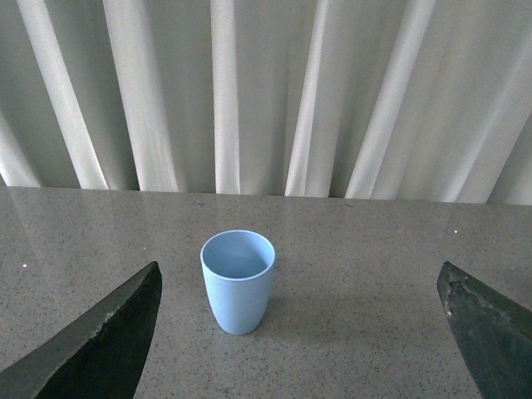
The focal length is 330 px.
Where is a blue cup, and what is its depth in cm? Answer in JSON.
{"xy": [238, 282], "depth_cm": 31.4}
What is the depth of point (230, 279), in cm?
31.2
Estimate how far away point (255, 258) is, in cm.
38.8
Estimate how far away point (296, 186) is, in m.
0.638
